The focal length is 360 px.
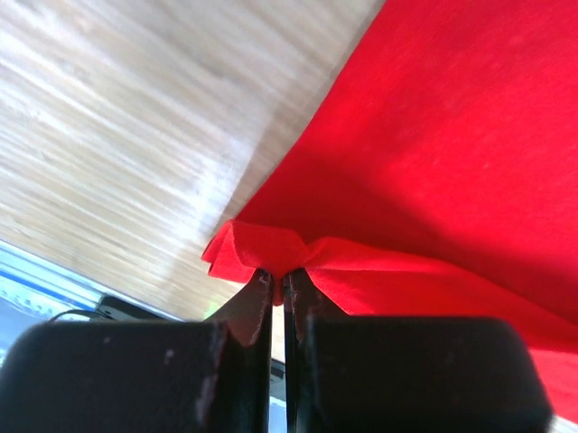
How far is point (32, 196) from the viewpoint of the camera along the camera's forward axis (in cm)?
22.3

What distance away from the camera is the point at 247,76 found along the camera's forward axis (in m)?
0.13

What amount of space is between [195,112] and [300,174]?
0.05 metres

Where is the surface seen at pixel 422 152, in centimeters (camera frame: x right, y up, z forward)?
(5.4, 2.7, 14.5)

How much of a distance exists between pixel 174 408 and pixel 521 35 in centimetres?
13.2

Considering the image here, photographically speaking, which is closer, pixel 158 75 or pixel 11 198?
pixel 158 75

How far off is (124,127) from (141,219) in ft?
0.23

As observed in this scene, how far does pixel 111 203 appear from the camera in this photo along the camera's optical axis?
0.696ft

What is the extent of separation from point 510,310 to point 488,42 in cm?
16.2

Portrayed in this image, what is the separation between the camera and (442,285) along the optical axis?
0.20 meters

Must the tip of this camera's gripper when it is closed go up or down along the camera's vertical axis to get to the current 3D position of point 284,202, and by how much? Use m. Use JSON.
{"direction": "up", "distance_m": 0.026}

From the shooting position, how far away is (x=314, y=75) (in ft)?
0.42

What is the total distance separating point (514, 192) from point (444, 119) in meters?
0.05

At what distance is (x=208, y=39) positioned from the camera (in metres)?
0.13

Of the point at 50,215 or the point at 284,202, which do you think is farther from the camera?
the point at 50,215

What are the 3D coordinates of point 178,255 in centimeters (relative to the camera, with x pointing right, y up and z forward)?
(-7.6, -2.6, 24.3)

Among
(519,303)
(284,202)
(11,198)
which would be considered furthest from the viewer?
(11,198)

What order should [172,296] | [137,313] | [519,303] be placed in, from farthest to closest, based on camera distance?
1. [137,313]
2. [172,296]
3. [519,303]

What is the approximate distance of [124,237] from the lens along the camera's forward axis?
9.42 inches

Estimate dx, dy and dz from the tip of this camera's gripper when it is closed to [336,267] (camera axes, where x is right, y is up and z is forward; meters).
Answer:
(0.028, -0.008, 0.039)

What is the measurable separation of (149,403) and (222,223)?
179mm

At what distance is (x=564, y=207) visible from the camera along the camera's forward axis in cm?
15.3

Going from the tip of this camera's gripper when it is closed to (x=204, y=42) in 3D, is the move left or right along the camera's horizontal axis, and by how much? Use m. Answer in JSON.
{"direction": "left", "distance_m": 0.028}

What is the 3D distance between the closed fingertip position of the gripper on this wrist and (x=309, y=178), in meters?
0.04

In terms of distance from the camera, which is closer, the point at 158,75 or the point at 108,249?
the point at 158,75

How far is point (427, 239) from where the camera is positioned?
7.18 inches

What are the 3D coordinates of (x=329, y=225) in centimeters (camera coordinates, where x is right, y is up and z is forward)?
(2.1, -0.4, 18.7)
